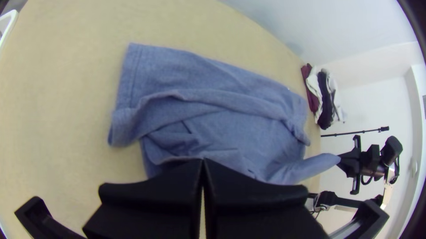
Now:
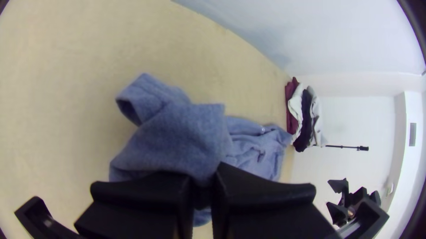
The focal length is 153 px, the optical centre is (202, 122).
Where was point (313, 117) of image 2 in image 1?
[330, 93]
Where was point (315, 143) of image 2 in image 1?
[338, 118]
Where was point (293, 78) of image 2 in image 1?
[308, 64]
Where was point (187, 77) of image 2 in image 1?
[222, 40]
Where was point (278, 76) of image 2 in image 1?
[293, 59]
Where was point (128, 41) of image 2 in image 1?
[178, 12]
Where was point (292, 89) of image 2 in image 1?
[308, 70]
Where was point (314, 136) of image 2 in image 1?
[336, 112]
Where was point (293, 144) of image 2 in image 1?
[317, 123]
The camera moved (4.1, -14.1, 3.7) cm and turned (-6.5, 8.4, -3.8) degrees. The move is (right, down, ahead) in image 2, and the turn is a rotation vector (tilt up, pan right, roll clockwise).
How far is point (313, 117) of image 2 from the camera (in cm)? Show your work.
Match in image 1: (330, 93)
Lens distortion: too large to triangulate
Depth ≈ 55.1 cm
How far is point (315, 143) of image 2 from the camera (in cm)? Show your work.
Match in image 1: (338, 118)
Lens distortion: too large to triangulate
Depth ≈ 58.5 cm
